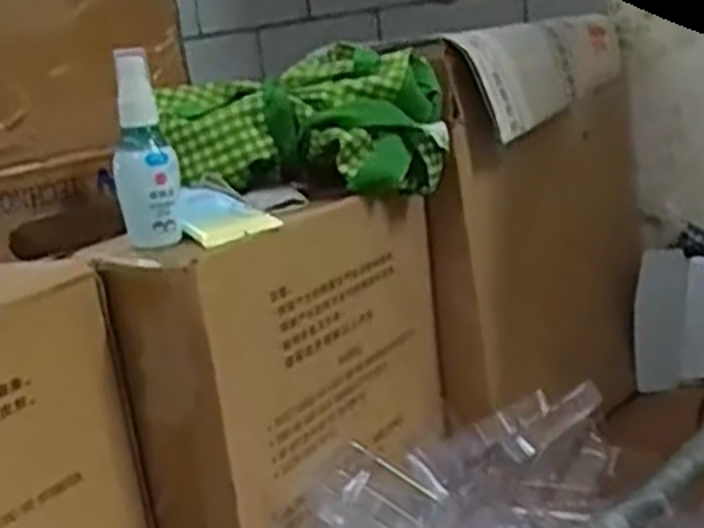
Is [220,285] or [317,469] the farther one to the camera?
[317,469]

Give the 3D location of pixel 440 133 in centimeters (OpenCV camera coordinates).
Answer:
(6.6, -9.7, 71.8)

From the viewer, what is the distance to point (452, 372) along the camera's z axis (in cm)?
79.9

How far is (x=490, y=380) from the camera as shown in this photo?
79.7cm

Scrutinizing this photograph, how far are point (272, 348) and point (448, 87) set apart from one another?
272 mm

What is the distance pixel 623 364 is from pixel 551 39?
1.099 ft

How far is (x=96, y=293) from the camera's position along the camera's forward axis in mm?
569

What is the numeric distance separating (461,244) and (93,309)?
0.325 m

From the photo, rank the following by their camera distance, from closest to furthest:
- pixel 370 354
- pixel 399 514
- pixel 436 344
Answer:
pixel 399 514, pixel 370 354, pixel 436 344

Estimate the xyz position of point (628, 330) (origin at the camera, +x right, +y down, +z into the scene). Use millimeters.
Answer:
(280, 67, 976)

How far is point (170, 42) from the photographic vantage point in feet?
2.779

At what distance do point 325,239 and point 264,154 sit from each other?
9.6 cm

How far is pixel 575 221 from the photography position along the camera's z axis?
90.9cm

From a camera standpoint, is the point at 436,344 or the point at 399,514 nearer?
the point at 399,514

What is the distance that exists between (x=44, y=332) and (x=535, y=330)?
49.7 centimetres

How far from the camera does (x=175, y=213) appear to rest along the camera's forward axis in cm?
61.2

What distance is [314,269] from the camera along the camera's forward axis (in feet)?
2.135

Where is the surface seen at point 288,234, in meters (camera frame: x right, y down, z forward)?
(-0.041, -0.019, 0.631)

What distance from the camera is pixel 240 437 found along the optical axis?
1.942 feet

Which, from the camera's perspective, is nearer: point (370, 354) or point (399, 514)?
point (399, 514)

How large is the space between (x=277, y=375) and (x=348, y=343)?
8.4cm

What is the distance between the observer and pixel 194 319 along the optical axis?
558 mm

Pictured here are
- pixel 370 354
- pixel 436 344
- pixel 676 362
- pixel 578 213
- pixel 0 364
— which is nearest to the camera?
pixel 0 364
